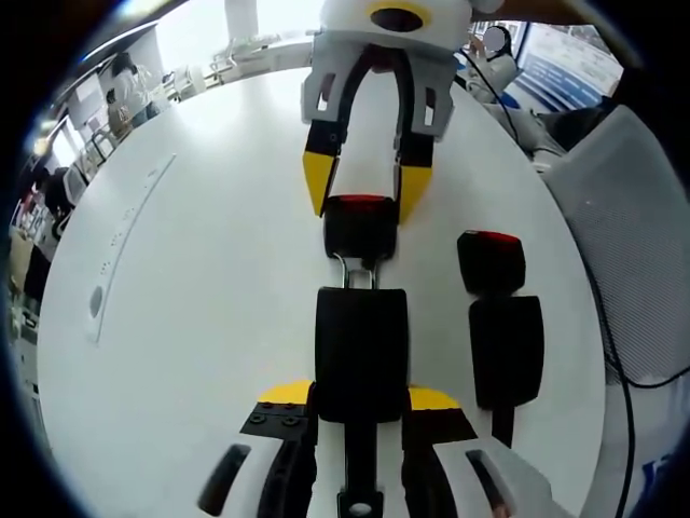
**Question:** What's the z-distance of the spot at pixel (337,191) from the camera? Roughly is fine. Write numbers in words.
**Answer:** Nineteen centimetres

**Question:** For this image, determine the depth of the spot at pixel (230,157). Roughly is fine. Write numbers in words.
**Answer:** Twenty-two centimetres

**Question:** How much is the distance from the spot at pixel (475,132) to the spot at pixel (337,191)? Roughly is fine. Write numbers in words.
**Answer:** Twenty-six centimetres

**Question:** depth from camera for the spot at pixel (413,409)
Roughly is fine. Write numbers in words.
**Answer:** Eight centimetres

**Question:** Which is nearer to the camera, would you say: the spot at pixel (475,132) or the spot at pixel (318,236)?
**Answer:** The spot at pixel (318,236)

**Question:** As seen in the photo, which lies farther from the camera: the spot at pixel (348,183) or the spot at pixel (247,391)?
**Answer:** The spot at pixel (348,183)

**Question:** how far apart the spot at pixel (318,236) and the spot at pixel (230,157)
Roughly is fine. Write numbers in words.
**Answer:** Eighteen centimetres

